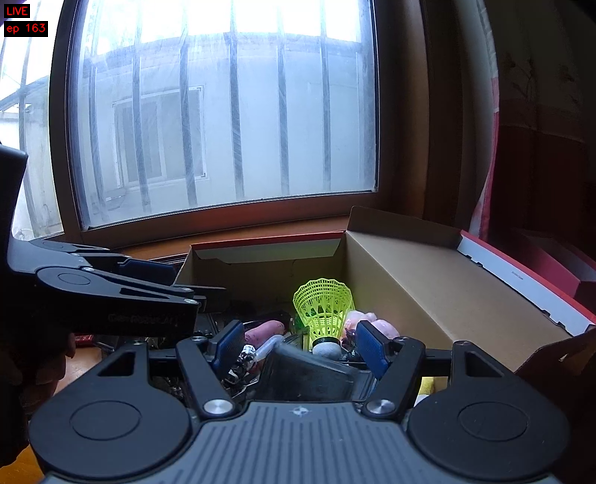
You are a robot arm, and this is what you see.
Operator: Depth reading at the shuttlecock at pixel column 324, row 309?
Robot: 27.1 cm
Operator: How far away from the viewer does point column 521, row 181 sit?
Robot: 47.7 cm
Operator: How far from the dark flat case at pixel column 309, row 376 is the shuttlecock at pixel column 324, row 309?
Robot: 14.6 cm
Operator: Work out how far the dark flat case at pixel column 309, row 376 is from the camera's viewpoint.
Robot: 12.7 cm
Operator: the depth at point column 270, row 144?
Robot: 63.8 cm
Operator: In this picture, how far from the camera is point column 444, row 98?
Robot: 45.7 cm
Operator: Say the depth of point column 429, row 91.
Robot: 44.8 cm
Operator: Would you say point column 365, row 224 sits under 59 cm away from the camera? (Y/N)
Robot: Y
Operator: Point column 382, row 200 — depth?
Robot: 62.2 cm
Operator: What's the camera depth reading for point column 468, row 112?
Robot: 46.5 cm
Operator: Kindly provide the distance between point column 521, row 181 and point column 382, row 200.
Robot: 35.8 cm
